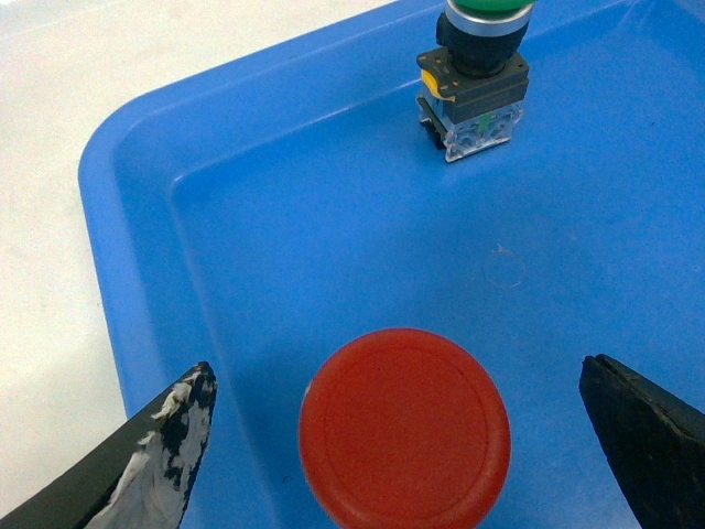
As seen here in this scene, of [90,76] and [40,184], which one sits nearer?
[40,184]

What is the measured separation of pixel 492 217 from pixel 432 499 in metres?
0.131

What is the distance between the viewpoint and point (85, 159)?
17.2 centimetres

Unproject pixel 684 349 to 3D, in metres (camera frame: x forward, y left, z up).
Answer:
(0.154, -0.112, -0.026)

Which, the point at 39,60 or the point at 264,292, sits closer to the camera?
the point at 264,292

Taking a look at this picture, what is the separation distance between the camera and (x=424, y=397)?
80mm

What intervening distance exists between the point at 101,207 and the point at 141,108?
51 mm

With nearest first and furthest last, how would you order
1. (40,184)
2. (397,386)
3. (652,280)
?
(397,386), (652,280), (40,184)

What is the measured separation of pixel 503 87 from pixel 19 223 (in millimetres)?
212

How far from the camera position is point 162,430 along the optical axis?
7.4cm

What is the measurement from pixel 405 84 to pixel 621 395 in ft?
0.578

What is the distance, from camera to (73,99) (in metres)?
0.230

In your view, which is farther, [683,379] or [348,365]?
[683,379]

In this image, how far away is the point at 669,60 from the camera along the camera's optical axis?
0.703ft

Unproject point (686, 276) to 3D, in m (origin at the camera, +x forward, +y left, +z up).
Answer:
(0.165, -0.122, -0.001)

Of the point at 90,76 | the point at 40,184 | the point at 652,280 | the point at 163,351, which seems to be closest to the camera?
the point at 163,351

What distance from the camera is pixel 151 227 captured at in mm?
184

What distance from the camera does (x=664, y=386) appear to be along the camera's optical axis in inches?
5.84

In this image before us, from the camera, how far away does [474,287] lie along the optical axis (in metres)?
0.168

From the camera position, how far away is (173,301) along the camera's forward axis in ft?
0.548

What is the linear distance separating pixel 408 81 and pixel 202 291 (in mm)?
138

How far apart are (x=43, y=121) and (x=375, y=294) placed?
196 millimetres

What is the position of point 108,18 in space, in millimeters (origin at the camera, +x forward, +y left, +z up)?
(262, 153, 154)
